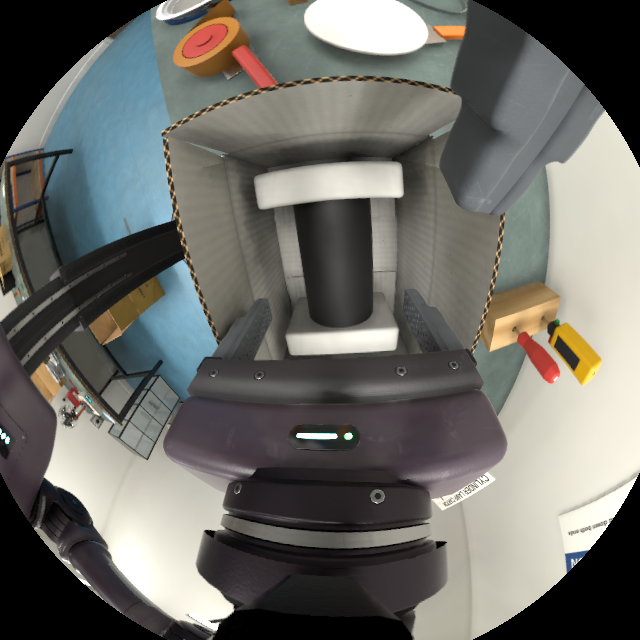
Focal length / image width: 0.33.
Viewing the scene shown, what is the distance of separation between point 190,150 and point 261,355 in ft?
0.60

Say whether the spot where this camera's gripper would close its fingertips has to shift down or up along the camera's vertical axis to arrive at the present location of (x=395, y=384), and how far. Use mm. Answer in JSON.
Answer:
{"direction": "down", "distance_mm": 33}

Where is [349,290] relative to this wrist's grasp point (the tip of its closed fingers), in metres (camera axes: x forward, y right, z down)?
(0.059, 0.019, -0.019)

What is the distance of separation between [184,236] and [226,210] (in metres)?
0.07

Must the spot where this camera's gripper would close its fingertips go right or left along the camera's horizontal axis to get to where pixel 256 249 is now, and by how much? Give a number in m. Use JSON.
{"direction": "left", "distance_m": 0.079}

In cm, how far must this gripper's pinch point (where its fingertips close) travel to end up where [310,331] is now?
9.2

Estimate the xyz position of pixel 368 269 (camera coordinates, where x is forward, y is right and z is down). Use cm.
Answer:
(22.4, 5.3, -5.5)

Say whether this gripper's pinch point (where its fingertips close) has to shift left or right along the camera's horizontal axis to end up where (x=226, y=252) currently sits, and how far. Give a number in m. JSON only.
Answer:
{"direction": "left", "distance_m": 0.081}

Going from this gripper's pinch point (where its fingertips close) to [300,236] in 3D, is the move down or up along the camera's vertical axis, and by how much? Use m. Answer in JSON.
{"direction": "up", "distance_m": 0.075}

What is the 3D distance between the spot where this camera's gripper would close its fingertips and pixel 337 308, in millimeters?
71

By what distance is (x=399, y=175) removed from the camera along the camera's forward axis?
0.484 feet

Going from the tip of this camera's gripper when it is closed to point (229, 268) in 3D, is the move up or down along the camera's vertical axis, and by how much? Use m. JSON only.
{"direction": "up", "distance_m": 0.026}

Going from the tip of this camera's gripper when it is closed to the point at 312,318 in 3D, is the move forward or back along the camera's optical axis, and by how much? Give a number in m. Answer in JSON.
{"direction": "forward", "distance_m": 0.103}

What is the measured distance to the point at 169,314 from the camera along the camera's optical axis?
1.38 metres

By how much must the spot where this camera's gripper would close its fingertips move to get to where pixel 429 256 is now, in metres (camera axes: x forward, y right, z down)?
(0.012, 0.089, -0.047)

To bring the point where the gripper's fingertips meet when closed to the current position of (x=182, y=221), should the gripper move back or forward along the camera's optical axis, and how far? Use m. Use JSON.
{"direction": "back", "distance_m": 0.078}

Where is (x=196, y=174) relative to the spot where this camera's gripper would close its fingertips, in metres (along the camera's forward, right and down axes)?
(-0.071, -0.086, -0.075)

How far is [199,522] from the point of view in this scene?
1.04 metres

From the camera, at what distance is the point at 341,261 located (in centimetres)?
20.5
